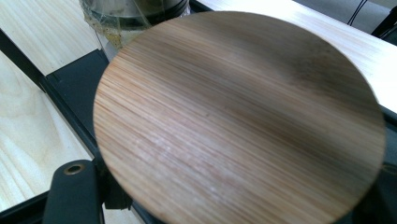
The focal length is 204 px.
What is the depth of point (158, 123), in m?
0.065
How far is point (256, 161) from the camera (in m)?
0.058
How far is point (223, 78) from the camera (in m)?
0.073
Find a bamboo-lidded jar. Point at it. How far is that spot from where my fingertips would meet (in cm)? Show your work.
Where the fingertips would meet: at (214, 123), depth ≈ 11.2 cm
Bamboo-lidded jar: at (238, 115), depth ≈ 6.5 cm
Forward = object depth − fingertip depth = 6.5 − 11.2 = -4.7 cm
Right of the fingertips ≈ 0.4 cm
Down from the fingertips ≈ -0.5 cm
Total distance = √(forward² + right² + down²) = √((-4.7)² + 0.4² + (-0.5)²) = 4.7 cm
